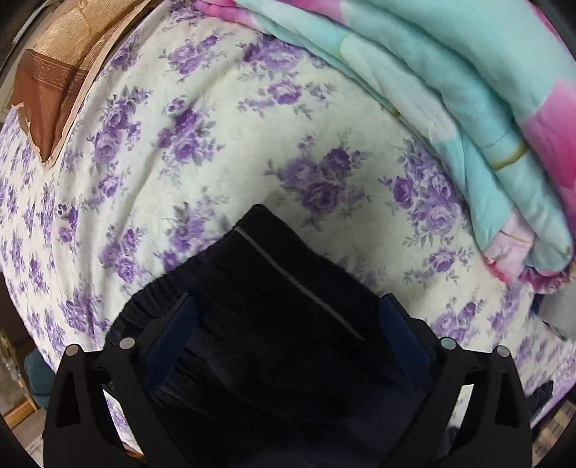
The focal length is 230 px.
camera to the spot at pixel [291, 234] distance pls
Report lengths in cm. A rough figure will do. 14 cm
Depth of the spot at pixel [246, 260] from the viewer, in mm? 136 mm
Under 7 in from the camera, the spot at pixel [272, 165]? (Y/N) Y
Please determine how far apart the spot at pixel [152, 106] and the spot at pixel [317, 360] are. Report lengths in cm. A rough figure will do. 22 cm
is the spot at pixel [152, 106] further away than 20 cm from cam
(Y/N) N
